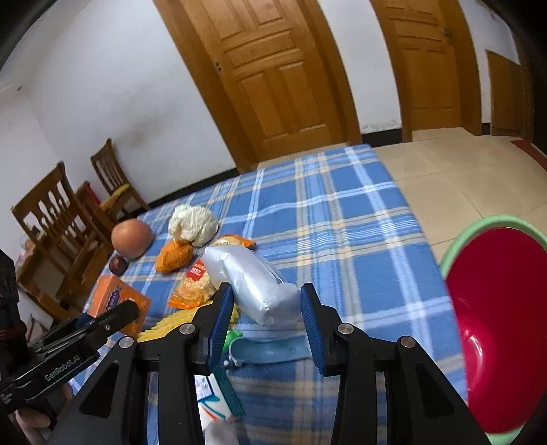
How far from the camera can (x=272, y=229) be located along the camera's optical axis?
0.780 ft

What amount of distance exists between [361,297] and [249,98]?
1.678 m

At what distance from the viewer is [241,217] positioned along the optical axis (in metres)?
0.278

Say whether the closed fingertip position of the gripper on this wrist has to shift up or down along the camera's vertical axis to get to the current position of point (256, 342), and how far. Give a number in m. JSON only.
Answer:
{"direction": "down", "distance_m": 0.040}

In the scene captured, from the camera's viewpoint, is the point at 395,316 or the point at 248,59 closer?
the point at 395,316

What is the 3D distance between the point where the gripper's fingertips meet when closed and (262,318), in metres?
0.035

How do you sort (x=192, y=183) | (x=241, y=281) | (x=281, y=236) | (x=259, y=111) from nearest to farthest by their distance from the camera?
(x=241, y=281) → (x=281, y=236) → (x=259, y=111) → (x=192, y=183)

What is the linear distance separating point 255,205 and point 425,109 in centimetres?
192.2

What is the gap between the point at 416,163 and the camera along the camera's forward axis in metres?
1.072

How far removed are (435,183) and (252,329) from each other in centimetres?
126.0

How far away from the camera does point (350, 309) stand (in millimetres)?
142

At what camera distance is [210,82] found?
1192 millimetres

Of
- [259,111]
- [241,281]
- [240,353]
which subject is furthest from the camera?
[259,111]

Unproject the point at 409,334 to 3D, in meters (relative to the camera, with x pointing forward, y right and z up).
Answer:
(0.109, 0.096, -0.069)

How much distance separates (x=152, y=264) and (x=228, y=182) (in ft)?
0.639

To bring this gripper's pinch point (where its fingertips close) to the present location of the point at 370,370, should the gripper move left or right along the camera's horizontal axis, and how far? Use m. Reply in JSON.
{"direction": "right", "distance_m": 0.031}

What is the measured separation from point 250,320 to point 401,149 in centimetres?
160.2

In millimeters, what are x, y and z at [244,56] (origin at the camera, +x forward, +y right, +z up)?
(1143, -182, 1305)

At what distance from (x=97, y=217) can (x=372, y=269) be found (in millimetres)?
1497

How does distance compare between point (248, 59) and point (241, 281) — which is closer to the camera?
point (241, 281)

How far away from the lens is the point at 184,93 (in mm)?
1157

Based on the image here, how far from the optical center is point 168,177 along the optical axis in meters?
1.670

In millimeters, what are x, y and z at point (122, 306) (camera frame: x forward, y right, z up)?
(136, -120, -59)

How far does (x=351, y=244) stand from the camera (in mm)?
182

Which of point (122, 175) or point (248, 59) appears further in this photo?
point (122, 175)

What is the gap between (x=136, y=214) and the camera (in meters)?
1.949

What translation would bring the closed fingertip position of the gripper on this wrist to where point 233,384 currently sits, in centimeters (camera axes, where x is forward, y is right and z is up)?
(0.1, -2.8, -7.8)
